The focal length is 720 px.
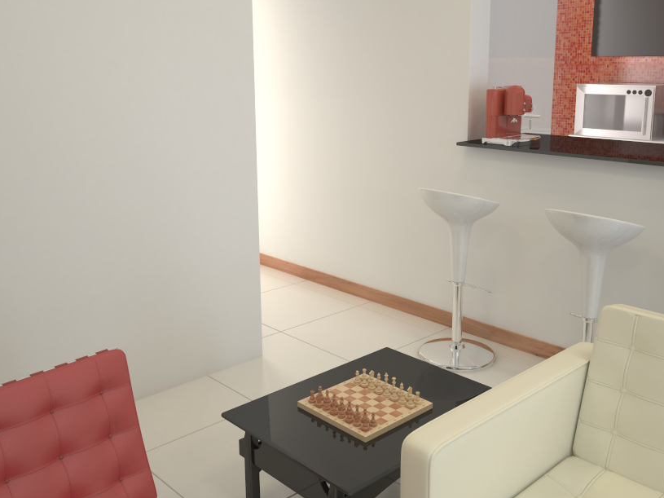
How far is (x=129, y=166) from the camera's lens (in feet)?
11.3

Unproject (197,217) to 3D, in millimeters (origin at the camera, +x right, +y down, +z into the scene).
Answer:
(-707, -168, 3781)

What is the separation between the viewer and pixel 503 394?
7.05 feet

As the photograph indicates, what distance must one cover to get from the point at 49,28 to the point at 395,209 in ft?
8.34

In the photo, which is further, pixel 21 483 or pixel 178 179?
pixel 178 179

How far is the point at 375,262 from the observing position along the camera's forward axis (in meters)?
5.10

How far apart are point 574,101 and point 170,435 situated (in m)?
5.37

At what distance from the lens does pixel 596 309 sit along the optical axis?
11.6 ft

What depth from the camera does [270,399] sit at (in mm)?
2831

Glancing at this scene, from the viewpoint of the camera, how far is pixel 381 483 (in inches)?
99.5

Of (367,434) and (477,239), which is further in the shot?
(477,239)

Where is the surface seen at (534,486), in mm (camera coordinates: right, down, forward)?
(610, 711, 2227)

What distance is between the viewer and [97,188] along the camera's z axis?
3367 millimetres

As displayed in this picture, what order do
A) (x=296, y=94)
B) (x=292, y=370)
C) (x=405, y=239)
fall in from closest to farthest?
(x=292, y=370)
(x=405, y=239)
(x=296, y=94)

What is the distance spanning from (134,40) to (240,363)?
6.17 feet

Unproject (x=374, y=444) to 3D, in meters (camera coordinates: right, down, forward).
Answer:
(0.14, 0.66, 2.51)

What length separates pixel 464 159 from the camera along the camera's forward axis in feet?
14.3

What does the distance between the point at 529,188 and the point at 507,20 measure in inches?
51.5

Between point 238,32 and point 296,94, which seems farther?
point 296,94

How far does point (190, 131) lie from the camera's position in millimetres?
3649

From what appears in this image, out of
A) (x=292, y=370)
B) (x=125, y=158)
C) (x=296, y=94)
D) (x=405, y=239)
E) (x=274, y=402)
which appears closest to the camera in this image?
(x=274, y=402)

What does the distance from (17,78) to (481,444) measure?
2380 millimetres

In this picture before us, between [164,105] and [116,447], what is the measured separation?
1829 mm
